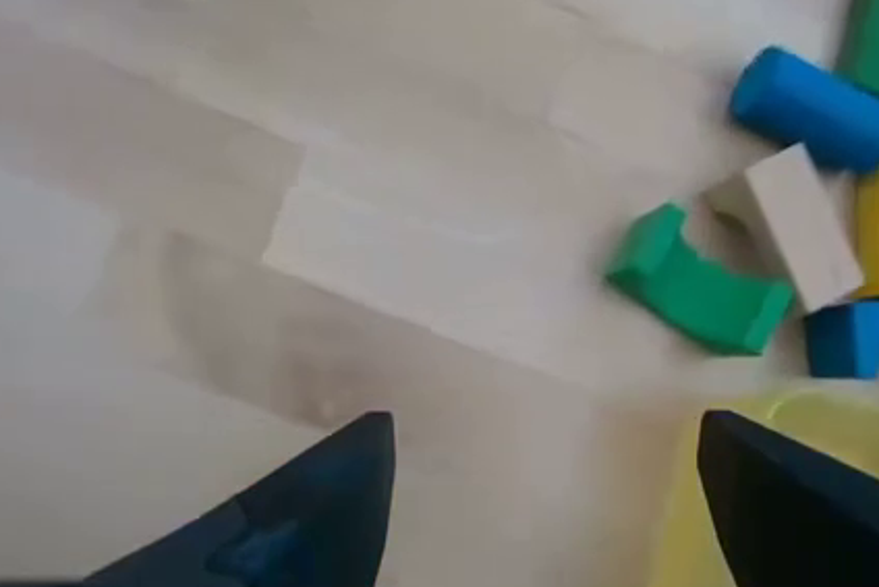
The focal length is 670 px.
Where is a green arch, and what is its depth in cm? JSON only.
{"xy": [695, 285], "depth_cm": 25.4}
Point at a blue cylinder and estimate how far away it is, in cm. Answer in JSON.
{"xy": [805, 106], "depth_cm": 26.3}
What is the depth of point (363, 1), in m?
0.258
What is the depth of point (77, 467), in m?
0.231
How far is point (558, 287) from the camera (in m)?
0.264
